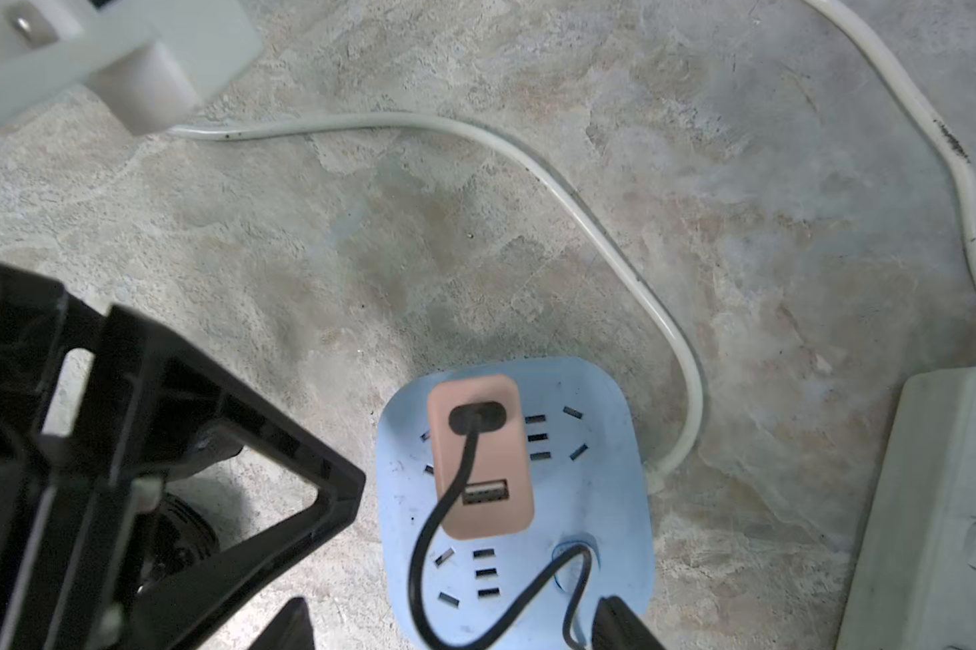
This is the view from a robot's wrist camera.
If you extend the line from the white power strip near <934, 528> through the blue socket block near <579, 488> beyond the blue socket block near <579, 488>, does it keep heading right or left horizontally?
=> Left
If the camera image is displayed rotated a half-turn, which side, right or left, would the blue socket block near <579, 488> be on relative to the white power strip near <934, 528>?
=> Right
